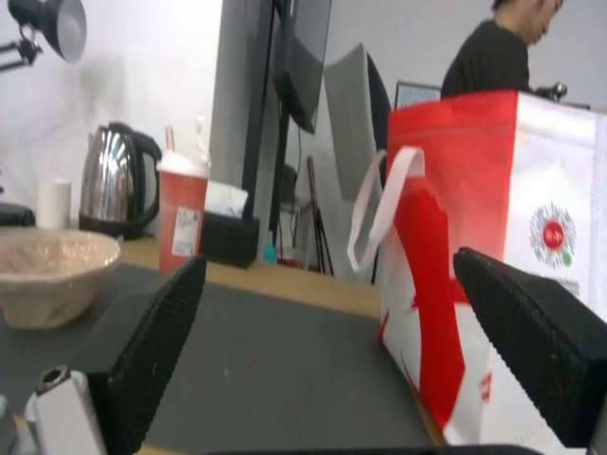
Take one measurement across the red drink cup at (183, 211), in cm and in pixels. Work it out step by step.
Physical size ≈ 7.1 cm
Opposite edges: (159, 212), (203, 211)
Apparent size = √((203 - 159)² + (212 - 211)²) = 44 px
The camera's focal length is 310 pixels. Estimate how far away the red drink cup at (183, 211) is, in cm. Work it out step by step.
Distance from the camera = focal length · physical size / apparent size = 310 · 7.1 / 44 = 50.0 cm
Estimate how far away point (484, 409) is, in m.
0.29
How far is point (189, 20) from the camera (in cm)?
88.5
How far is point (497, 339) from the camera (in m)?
0.10
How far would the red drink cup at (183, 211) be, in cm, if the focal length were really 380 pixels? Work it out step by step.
Distance from the camera = focal length · physical size / apparent size = 380 · 7.1 / 44 = 61.3 cm
